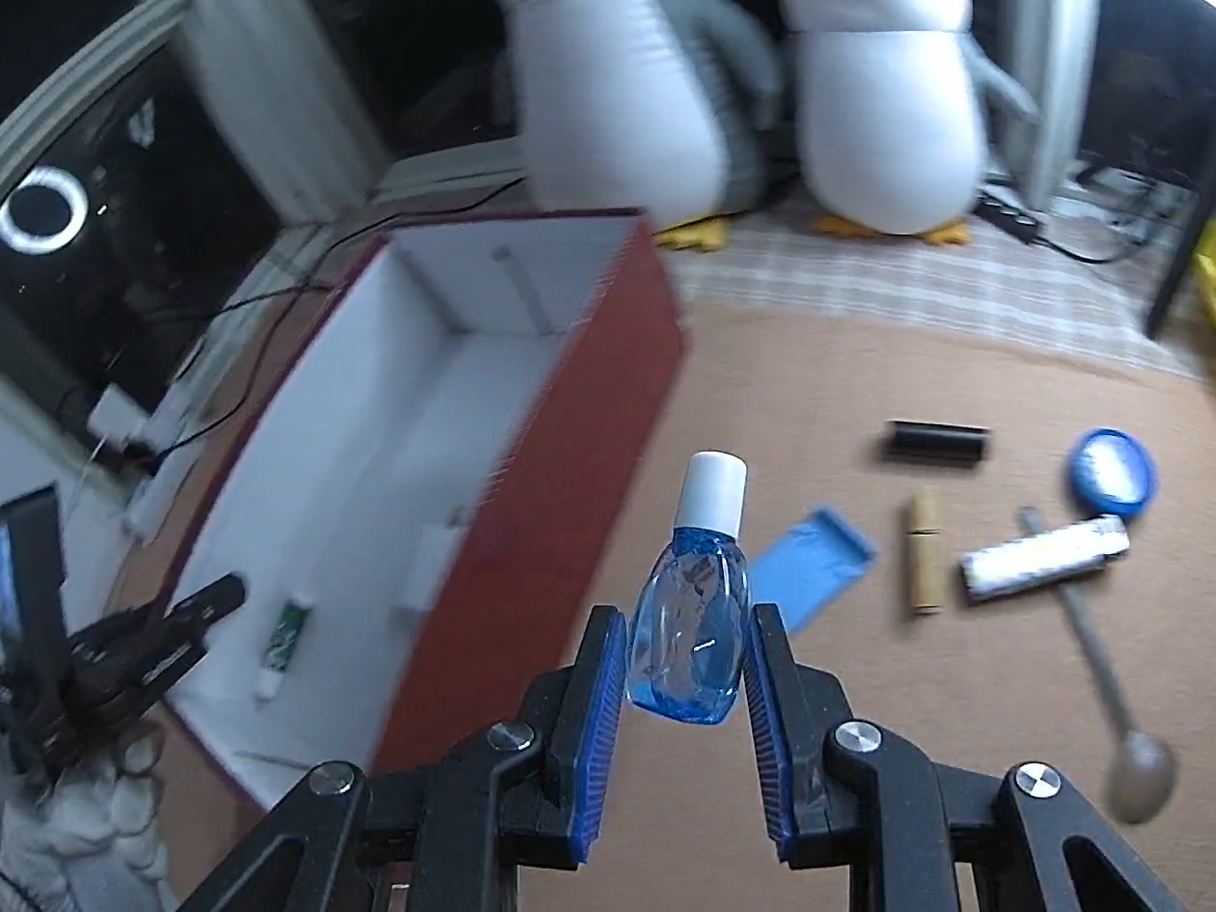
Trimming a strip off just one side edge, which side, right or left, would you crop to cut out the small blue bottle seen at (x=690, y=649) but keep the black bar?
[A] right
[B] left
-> [B]
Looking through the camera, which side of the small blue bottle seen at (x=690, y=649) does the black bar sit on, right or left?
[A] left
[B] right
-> [B]
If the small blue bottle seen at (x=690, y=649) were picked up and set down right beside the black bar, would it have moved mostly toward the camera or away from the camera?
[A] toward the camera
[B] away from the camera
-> [B]
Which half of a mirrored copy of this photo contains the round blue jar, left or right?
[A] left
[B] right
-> [A]
